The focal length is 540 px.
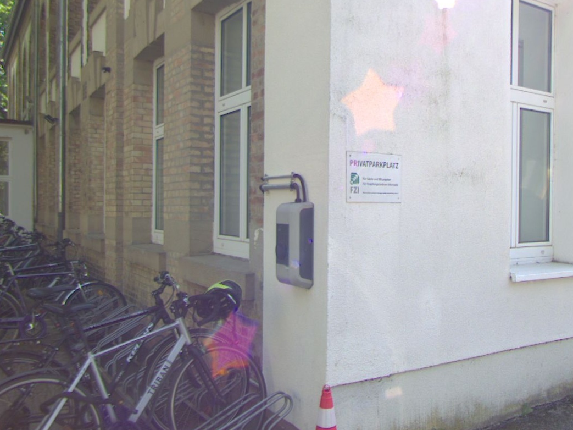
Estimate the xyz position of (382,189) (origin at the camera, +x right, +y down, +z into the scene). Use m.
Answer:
(0.58, -0.15, 3.24)

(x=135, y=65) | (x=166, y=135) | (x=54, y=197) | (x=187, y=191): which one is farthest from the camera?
(x=54, y=197)

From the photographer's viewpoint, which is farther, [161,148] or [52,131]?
[52,131]

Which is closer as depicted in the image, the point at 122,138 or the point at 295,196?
the point at 295,196

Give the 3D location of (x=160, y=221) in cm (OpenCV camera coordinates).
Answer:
(-134, 6, 589)

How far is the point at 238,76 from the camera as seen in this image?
4804 millimetres

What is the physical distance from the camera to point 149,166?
7.16m

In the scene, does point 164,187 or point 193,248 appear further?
point 164,187

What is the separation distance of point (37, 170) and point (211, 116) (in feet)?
39.7

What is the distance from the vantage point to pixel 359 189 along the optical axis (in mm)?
3134

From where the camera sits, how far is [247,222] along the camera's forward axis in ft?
13.3

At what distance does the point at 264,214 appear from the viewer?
3559 mm

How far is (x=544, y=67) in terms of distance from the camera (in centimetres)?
462

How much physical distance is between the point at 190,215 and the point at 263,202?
6.31 feet

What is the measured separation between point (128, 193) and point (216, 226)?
2.30 meters

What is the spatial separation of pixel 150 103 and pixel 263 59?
12.7 feet

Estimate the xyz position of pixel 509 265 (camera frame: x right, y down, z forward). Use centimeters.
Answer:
(185, 41, 436)

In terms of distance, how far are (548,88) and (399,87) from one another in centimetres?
216

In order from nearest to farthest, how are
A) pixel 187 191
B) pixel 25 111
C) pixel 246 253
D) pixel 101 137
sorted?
1. pixel 246 253
2. pixel 187 191
3. pixel 101 137
4. pixel 25 111

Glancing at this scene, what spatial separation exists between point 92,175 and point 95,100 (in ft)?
4.05

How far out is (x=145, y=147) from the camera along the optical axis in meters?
7.23

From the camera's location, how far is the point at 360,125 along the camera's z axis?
3.13 metres

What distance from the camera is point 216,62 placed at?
17.3 feet
